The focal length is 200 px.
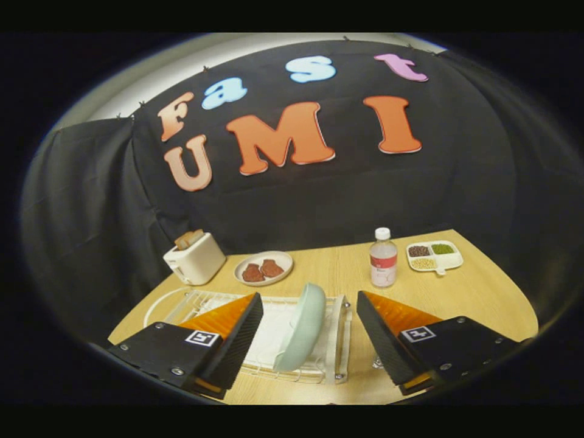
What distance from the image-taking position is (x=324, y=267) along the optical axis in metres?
0.571

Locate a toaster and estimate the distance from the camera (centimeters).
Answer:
(194, 258), 58.2 centimeters

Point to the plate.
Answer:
(302,328)

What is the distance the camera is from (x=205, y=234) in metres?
0.680

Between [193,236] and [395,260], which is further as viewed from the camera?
[193,236]

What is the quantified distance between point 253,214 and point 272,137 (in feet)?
1.073

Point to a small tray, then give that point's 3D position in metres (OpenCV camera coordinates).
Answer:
[435, 255], at (0.405, 0.116, 0.450)

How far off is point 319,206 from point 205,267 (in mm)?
459

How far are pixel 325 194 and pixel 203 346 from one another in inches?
24.28

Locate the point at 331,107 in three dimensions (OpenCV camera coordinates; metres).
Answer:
(0.116, -0.401, 0.521)

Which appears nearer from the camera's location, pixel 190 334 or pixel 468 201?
pixel 190 334

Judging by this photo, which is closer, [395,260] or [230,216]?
[395,260]

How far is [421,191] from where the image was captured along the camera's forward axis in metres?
0.557

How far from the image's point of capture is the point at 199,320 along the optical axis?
96mm

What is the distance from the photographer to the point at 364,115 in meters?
0.508

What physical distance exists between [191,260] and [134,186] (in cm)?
64.5

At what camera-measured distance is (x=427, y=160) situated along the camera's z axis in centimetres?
51.2

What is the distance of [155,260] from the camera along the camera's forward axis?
0.900 meters

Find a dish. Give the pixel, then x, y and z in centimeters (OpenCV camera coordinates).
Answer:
(263, 268), at (-9.2, 18.1, 61.4)

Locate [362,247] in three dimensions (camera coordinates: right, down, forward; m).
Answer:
(0.233, 0.106, 0.621)

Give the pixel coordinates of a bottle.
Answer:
(383,258)

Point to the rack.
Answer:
[333,340]

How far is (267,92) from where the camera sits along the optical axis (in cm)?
54.1
